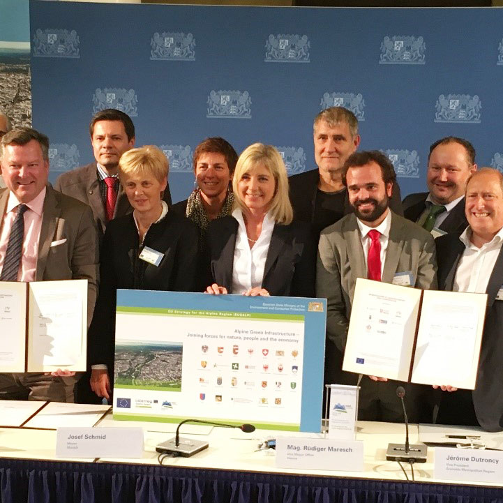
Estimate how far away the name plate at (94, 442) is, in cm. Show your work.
Edge pixels: (56, 442), (144, 442)
Actual span parallel to the image plane ≈ 33.6 cm
Span in pixels = 144 - 56 = 88 px
Focal length ≈ 680 px
Distance = focal length · actual span / span in pixels = 680 · 33.6 / 88 = 259.6 cm
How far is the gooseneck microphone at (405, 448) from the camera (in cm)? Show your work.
Edge pixels: (402, 385), (389, 460)
Actual span parallel to the image plane ≈ 29.4 cm
Span in pixels = √((402 - 389)² + (460 - 385)²) = 76 px
Distance = focal length · actual span / span in pixels = 680 · 29.4 / 76 = 263.1 cm
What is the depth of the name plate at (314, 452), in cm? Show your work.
Edge pixels: (275, 452), (363, 456)
Actual span parallel to the image plane ≈ 32.5 cm
Span in pixels = √((363 - 275)² + (456 - 452)²) = 88 px
Distance = focal length · actual span / span in pixels = 680 · 32.5 / 88 = 251.1 cm
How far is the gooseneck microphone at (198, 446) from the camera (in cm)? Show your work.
Edge pixels: (155, 450), (255, 427)
Actual span parallel to the image plane ≈ 40.3 cm
Span in pixels = √((255 - 155)² + (450 - 427)²) = 103 px
Distance = focal length · actual span / span in pixels = 680 · 40.3 / 103 = 266.1 cm
